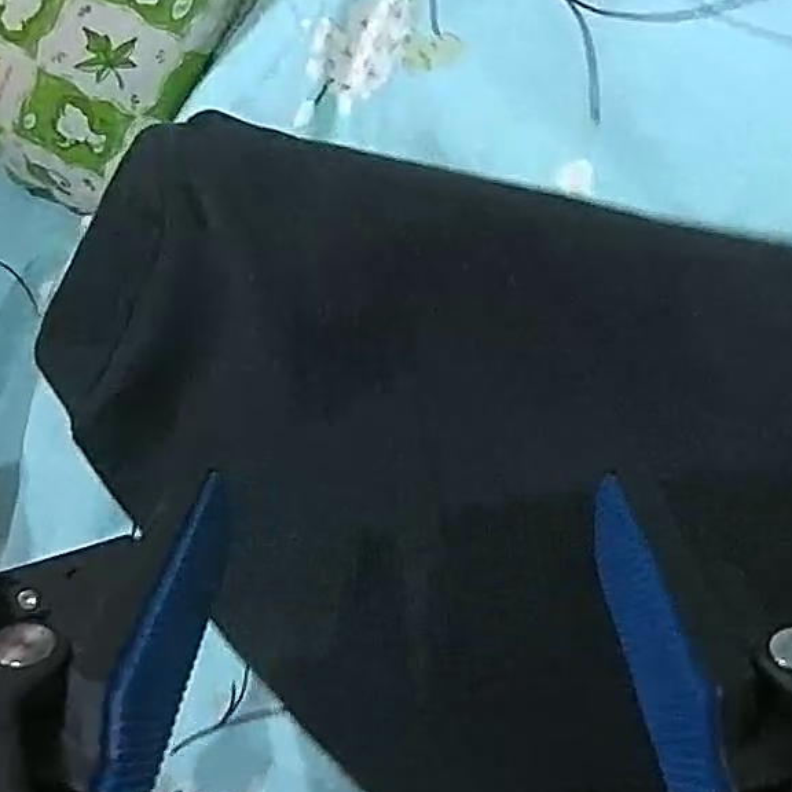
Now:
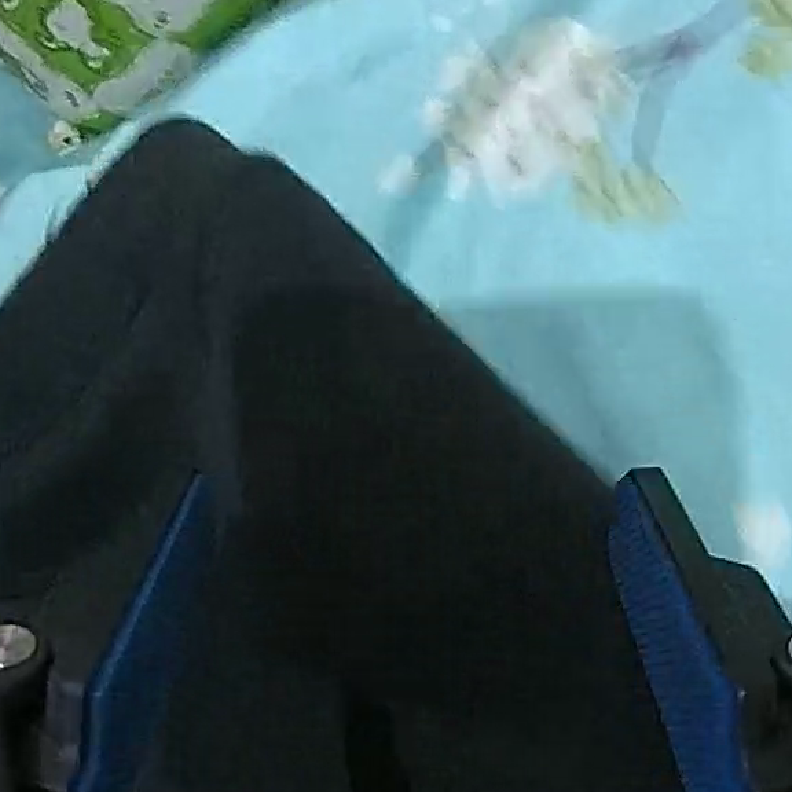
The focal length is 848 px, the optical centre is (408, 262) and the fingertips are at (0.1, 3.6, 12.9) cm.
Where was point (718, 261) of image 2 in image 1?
[494, 55]
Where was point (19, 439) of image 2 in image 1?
[106, 357]
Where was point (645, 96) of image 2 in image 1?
out of view
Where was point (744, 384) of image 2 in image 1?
[531, 106]
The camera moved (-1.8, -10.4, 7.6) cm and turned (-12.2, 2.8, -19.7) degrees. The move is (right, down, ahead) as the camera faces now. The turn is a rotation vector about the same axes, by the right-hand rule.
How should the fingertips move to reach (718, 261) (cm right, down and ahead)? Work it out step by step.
Match in image 1: (494, 55)
Lens distortion: small
With the camera's turn undone = (494, 55) rotated by (12.2, -2.8, 19.7) degrees = (559, -106)
Parallax in y = -106 − 261 = -367 px
Pixels from centre = -106 − 262 = -368 px
Depth = (focal length × move down − pixels from centre × move ahead) / parallax = (848 × (-10.4) − (-368) × 7.6) / (-367) = (-8819.2 − (-2796.8)) / (-367) = -6022.4 / (-367) = 16.4 cm
Right of the camera ≈ 6.3 cm
Down from the camera ≈ 0.0 cm
From the fingertips = (right, down, depth) − fingertips = (6.3, 0.0, 16.4) − (0.1, 3.6, 12.9) = (6.2, -3.6, 3.5) cm
If I closed now, would that point be between the fingertips? no
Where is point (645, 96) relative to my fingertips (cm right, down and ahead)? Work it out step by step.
Match in image 1: out of view, so can't triangulate
Estimated depth ≈ 18.1 cm
Right of the camera ≈ 5.3 cm
Down from the camera ≈ -3.7 cm
From the fingertips = (right, down, depth) − fingertips = (5.3, -3.7, 18.1) − (0.1, 3.6, 12.9) = (5.2, -7.3, 5.2) cm
If I closed now, would that point be between the fingertips? no
